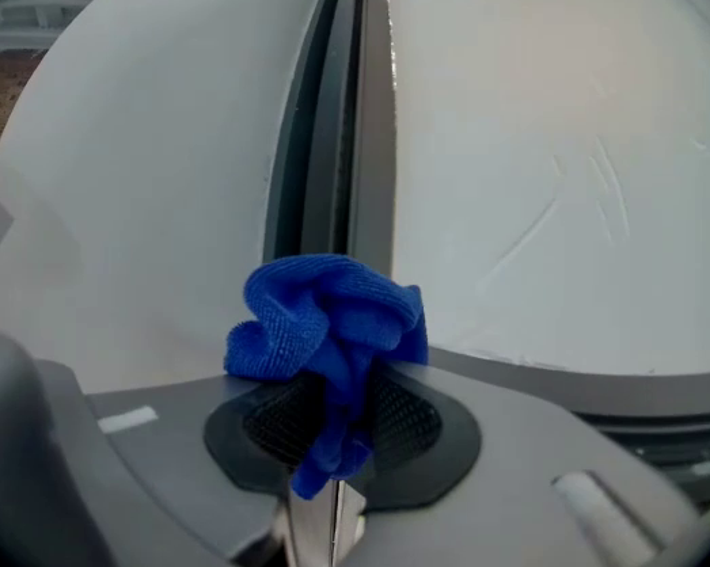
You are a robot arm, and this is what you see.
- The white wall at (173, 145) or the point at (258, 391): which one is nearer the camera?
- the point at (258, 391)
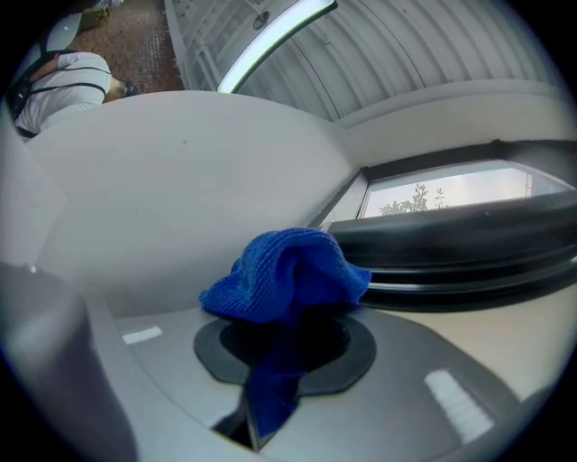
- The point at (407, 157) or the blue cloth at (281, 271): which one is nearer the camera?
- the blue cloth at (281, 271)
